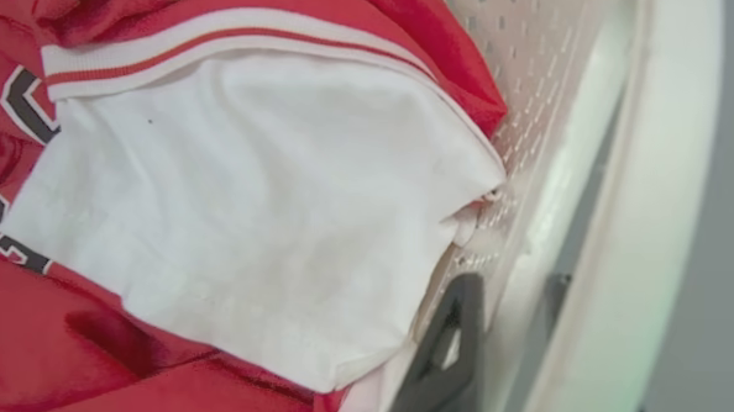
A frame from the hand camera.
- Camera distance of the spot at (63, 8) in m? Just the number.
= 0.219
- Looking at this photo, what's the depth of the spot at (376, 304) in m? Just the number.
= 0.196
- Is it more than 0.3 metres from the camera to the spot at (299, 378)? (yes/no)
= no
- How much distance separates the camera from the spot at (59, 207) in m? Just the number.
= 0.207
